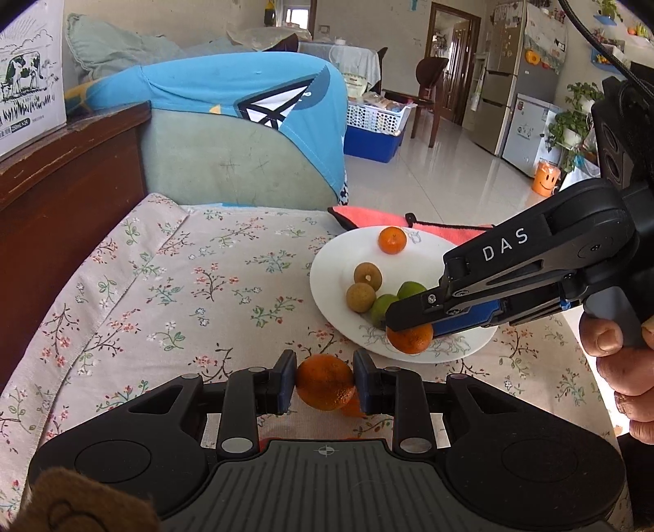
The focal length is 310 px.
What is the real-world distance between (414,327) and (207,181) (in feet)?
1.293

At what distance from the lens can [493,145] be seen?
2550 mm

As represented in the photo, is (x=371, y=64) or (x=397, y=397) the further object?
(x=371, y=64)

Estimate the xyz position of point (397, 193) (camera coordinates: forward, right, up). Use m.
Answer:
(1.370, 0.326, 0.419)

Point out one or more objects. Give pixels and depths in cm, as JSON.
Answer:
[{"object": "white plate", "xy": [327, 282], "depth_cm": 30.3}]

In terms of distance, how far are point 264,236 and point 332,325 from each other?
0.177 metres

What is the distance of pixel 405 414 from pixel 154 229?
386mm

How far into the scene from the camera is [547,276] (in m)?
0.117

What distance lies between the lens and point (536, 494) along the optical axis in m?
0.038

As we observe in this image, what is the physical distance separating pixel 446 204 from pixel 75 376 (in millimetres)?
1487

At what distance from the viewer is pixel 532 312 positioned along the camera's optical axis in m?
0.168

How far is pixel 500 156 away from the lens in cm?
256.8

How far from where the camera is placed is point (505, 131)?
237.6 cm

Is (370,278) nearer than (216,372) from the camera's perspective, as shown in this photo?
No

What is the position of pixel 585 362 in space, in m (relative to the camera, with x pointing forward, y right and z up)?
(0.254, 0.301, -0.093)

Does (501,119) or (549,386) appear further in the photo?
(501,119)

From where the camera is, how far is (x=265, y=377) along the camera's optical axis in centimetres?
10.5

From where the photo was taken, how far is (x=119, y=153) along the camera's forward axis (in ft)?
1.017
